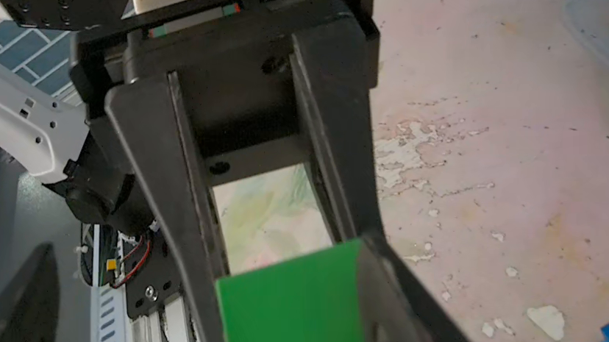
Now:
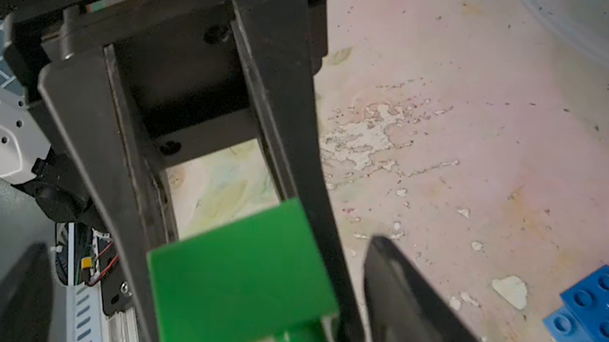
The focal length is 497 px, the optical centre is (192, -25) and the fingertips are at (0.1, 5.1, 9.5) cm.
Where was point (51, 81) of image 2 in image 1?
[118, 104]
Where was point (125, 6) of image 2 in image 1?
[187, 33]
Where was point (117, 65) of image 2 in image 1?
[180, 92]
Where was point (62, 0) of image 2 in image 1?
[125, 23]
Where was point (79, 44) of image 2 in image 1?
[143, 69]
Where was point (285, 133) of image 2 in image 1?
[343, 169]
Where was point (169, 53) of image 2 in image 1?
[224, 78]
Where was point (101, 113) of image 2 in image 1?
[165, 138]
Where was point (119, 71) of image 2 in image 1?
[182, 98]
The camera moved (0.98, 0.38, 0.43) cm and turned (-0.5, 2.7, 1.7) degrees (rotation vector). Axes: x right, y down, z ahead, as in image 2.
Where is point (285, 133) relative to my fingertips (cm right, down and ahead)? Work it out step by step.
Match in image 1: (343, 169)
Lens distortion: small
With the camera's turn undone = (343, 169) rotated by (0.5, -2.7, -1.7) degrees = (323, 157)
Parallax in x = 323 - 285 = 38 px
Pixels from centre = 323 - 192 = 131 px
Depth = (focal length * move right - pixels from centre * move ahead) / parallax = (497 * 0.98 - 131 * 0.43) / 38 = (487.06 - 56.33) / 38 = 430.73 / 38 = 11.3 cm
Right of the camera ≈ 2.1 cm
Down from the camera ≈ 3.3 cm
From the fingertips = (right, down, depth) - fingertips = (2.1, 3.3, 11.3) - (0.1, 5.1, 9.5) = (2.0, -1.8, 1.8) cm
Between the fingers? no
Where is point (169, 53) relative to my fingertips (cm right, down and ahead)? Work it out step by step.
Match in image 1: (224, 78)
Lens distortion: small
With the camera's turn undone = (224, 78) rotated by (0.5, -2.7, -1.7) degrees = (203, 73)
Parallax in x = 203 - 169 = 34 px
Pixels from centre = 203 - 192 = 11 px
Depth = (focal length * move right - pixels from centre * move ahead) / parallax = (497 * 0.98 - 11 * 0.43) / 34 = (487.06 - 4.73) / 34 = 482.33 / 34 = 14.2 cm
Right of the camera = (x - centre x) * depth / focal length = (169 - 192) * 14.2 / 497 = -0.7 cm
Down from the camera = (y - centre y) * depth / focal length = (53 - (-25)) * 14.2 / 497 = 2.2 cm
From the fingertips = (right, down, depth) - fingertips = (-0.7, 2.2, 14.2) - (0.1, 5.1, 9.5) = (-0.8, -2.9, 4.7) cm
Between the fingers? no
